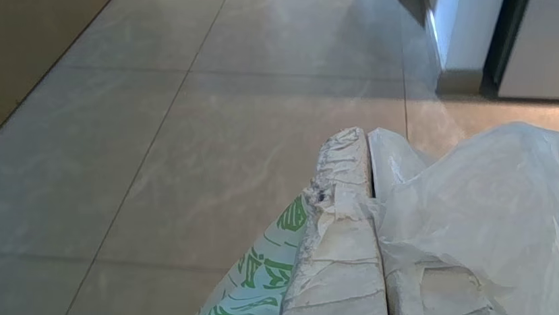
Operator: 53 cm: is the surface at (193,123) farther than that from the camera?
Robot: yes
